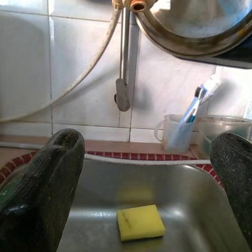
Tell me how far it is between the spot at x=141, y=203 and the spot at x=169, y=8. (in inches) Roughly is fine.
16 in

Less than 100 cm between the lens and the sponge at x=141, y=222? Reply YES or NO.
YES

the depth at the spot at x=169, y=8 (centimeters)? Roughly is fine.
39 cm

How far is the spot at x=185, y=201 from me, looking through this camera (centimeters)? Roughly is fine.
48 cm

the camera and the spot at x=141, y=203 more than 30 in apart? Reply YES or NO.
NO

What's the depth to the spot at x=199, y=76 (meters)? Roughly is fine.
0.49 m

